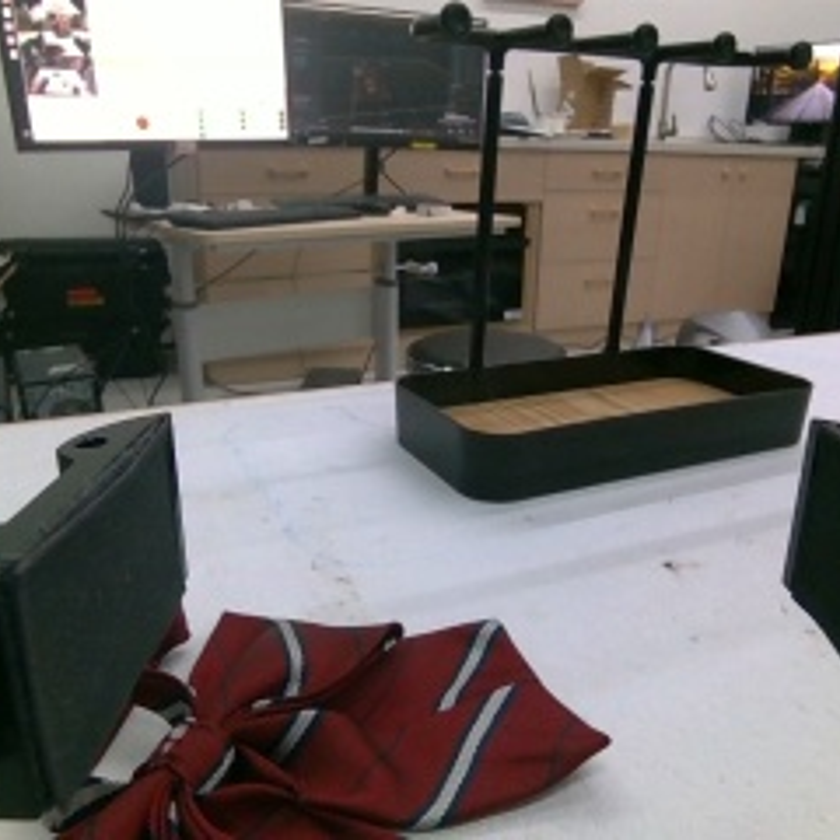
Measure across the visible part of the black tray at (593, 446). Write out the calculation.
Real size: about 19.9 cm
Edge pixels: (402, 444), (806, 398)
Size in the image = sqrt((806 - 402)^2 + (444 - 398)^2) = 407 px
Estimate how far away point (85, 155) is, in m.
2.818
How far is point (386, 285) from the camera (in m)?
2.082
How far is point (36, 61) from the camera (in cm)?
141.6
